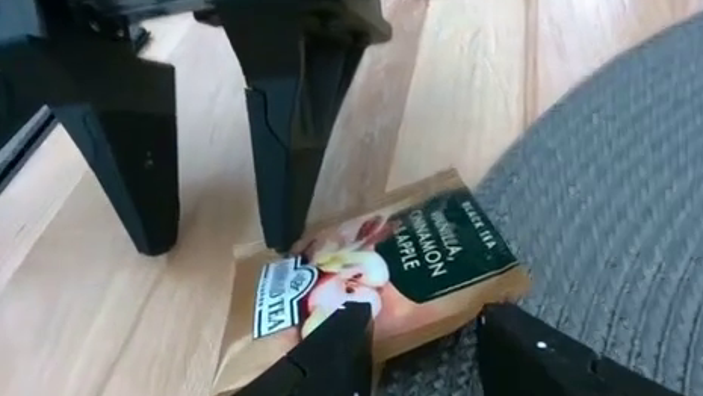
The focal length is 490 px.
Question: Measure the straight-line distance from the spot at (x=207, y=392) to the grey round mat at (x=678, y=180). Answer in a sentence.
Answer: That's roughly 13.3 cm.

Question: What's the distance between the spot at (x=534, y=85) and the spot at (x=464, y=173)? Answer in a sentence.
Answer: My estimate is 4.3 cm.

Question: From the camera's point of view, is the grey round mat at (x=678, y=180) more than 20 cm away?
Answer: No

